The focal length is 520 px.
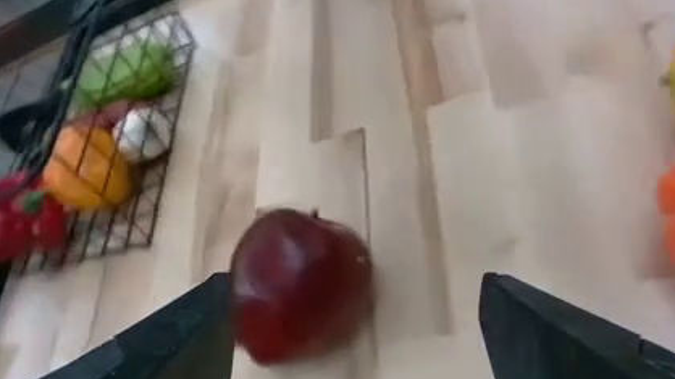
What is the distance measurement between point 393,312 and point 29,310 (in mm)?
326

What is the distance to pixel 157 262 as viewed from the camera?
0.391 meters

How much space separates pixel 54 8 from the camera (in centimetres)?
305.4

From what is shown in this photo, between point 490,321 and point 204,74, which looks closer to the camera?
point 490,321

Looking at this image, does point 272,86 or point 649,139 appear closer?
point 649,139

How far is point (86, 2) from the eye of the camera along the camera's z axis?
2.159ft

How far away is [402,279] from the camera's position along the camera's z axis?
0.979 ft

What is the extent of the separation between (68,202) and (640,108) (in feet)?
1.331

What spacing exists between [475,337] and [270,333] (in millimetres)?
103

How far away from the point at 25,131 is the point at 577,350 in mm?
621

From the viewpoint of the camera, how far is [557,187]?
11.29 inches

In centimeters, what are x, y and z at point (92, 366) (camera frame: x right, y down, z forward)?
(-3.1, 2.3, 6.5)

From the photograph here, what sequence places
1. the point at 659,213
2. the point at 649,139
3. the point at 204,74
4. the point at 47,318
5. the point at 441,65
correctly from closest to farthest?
the point at 659,213 → the point at 649,139 → the point at 441,65 → the point at 47,318 → the point at 204,74

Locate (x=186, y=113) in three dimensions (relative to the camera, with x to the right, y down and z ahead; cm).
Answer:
(-13.8, -6.9, 47.3)

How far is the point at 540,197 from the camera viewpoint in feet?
0.945

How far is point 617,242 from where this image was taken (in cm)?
25.9

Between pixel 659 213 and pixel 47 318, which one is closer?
pixel 659 213

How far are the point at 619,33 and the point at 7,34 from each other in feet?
12.375

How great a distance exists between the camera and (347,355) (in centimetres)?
28.9

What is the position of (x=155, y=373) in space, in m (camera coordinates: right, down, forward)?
(-0.023, 0.023, 0.064)

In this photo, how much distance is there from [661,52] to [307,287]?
0.238m

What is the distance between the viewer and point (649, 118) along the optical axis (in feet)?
0.934

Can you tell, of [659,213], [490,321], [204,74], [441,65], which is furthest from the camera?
[204,74]
